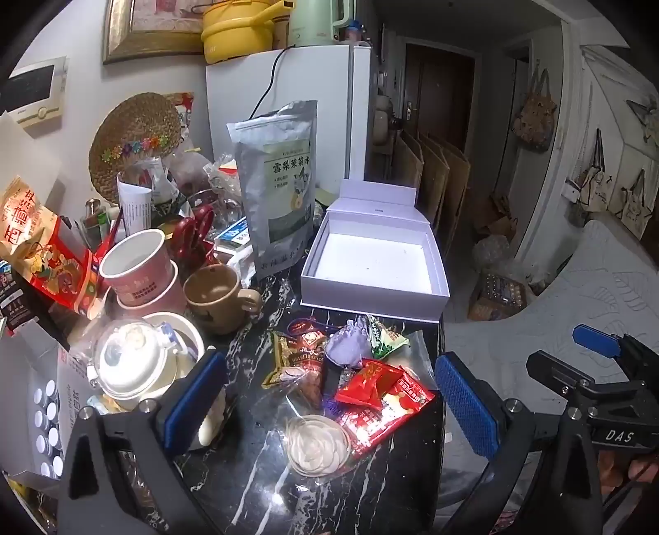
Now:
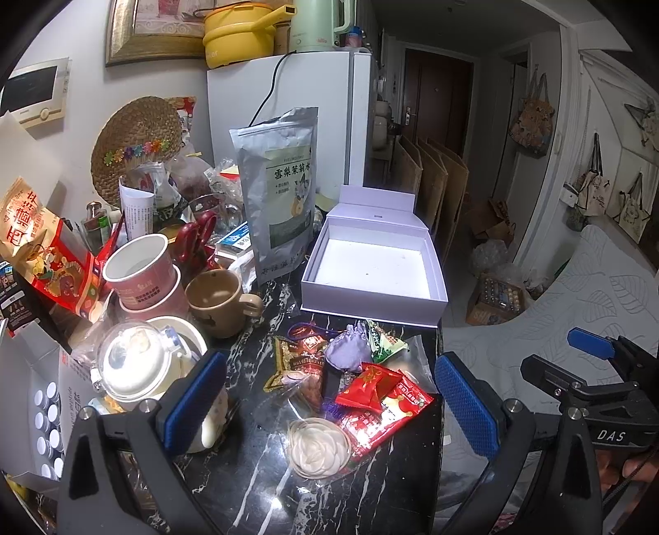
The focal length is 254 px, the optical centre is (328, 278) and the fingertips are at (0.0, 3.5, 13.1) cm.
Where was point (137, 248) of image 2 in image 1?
[134, 244]
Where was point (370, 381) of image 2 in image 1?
[369, 378]
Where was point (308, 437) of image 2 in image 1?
[307, 435]
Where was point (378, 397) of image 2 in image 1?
[378, 394]
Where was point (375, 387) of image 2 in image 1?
[375, 384]
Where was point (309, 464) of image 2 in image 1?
[308, 462]
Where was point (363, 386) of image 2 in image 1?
[363, 383]
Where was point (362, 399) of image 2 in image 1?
[362, 396]
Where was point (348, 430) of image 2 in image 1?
[347, 428]
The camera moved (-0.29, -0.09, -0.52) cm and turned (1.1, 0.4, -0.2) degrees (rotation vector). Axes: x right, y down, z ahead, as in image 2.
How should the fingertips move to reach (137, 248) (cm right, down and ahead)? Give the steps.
Same point in image 1: (134, 244)
Lens distortion: too large to triangulate
Depth by eye ≈ 23.9 cm
Right of the camera ≈ -22.9 cm
Down from the camera ≈ -3.6 cm
From the fingertips = (right, down, depth) - fingertips = (-22.9, -3.6, 23.9) - (0.0, 3.5, 13.1) = (-22.9, -7.1, 10.8) cm
Would the fingertips close on that exact spot? no
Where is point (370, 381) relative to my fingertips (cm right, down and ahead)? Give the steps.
Same point in image 1: (369, 378)
Lens distortion: small
With the camera's turn undone = (369, 378) rotated by (-1.1, -0.4, 0.2) degrees = (367, 384)
Shift in x = 367 - 370 = -3 px, too small to triangulate
Depth by eye ≈ 25.7 cm
Right of the camera ≈ 4.5 cm
Down from the camera ≈ 11.2 cm
From the fingertips = (right, down, depth) - fingertips = (4.5, 11.2, 25.7) - (0.0, 3.5, 13.1) = (4.5, 7.7, 12.6) cm
Would the fingertips close on that exact spot? no
